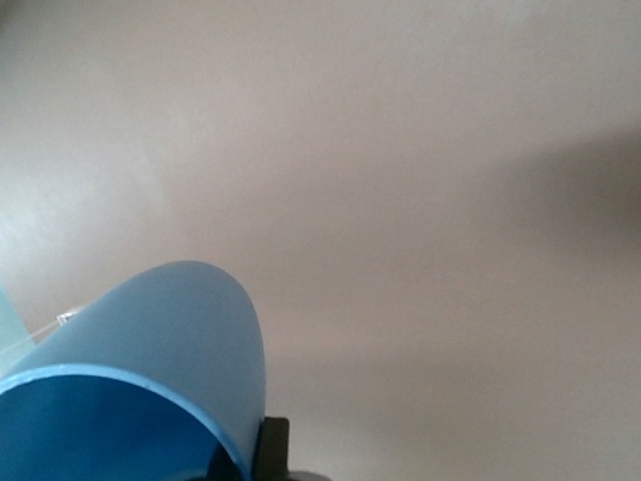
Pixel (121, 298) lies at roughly 0.158m from the camera.
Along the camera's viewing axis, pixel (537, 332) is 0.442m out.
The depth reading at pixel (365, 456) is 0.656m.
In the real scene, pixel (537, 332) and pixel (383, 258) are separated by 0.144m, point to point.
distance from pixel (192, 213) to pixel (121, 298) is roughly 0.515m
